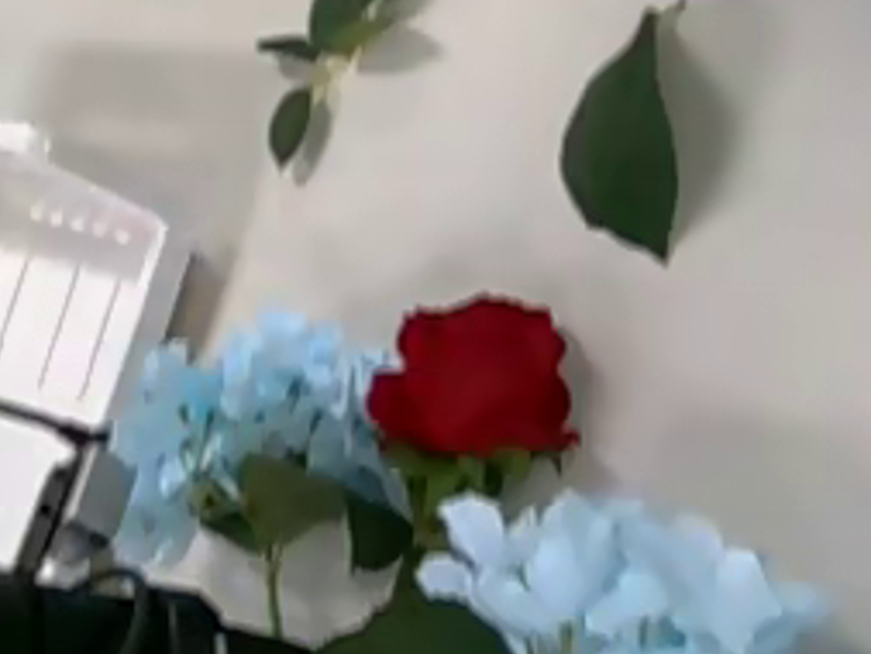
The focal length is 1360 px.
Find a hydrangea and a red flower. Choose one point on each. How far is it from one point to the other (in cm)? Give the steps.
Hydrangea: pixel (628, 645), depth ~ 40.2 cm
Red flower: pixel (487, 376), depth ~ 52.9 cm
Gap across the image ~ 8.9 cm
Depth gap = 52.9 - 40.2 = 12.7 cm
Distance = sqrt(gap across the image**2 + depth gap**2) = sqrt(8.9**2 + 12.7**2) = 15.5 cm
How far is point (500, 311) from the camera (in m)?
0.535
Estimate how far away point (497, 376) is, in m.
0.529
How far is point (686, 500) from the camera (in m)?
0.516
